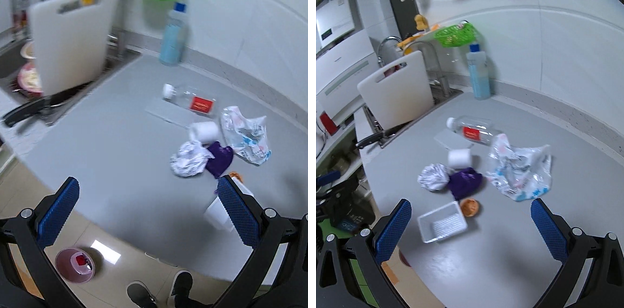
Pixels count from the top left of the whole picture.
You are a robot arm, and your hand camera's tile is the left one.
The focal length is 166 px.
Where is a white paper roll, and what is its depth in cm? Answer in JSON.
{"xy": [203, 131], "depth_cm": 29.2}
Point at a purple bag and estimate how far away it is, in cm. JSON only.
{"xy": [220, 158], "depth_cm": 27.5}
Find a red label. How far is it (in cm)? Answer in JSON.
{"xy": [202, 105], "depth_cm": 34.3}
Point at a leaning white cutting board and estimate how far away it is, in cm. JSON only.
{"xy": [71, 42], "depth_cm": 30.1}
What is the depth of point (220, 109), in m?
0.40
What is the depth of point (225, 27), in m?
0.40
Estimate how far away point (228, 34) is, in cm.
40.7
